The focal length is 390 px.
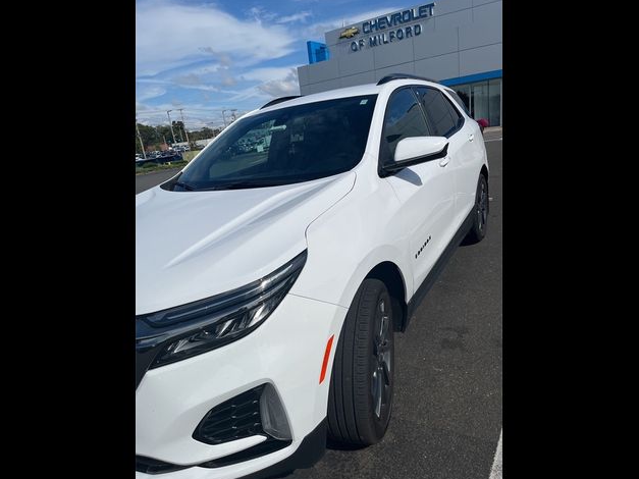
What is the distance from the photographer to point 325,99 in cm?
279

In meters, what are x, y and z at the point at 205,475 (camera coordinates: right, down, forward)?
(-0.36, 0.74, 1.23)

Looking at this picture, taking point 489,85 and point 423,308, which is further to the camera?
point 489,85

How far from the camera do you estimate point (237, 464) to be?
4.21 feet

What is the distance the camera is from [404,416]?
203 centimetres

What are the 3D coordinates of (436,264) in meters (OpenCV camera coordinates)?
(0.81, 0.17, 2.71)

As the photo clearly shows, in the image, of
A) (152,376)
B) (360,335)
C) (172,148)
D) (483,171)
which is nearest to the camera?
(152,376)

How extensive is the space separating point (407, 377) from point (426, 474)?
0.68 metres

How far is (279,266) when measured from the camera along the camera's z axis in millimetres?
1379

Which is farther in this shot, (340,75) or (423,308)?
(340,75)

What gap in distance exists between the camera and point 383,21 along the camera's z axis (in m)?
29.0

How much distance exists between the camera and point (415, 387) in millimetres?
2231

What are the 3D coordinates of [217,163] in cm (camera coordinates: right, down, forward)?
(-71, -53, 272)

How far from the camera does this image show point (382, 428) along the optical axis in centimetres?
182

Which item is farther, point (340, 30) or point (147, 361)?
point (340, 30)

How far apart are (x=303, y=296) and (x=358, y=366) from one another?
1.47ft

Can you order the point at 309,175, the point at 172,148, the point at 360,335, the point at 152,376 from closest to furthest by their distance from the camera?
the point at 152,376 < the point at 360,335 < the point at 309,175 < the point at 172,148

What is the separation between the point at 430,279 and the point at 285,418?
1562mm

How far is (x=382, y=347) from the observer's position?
1.94m

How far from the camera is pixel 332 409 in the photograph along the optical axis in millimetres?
1601

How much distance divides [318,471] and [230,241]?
1109 mm

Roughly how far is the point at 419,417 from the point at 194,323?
1354 mm

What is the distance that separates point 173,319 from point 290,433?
21.7 inches
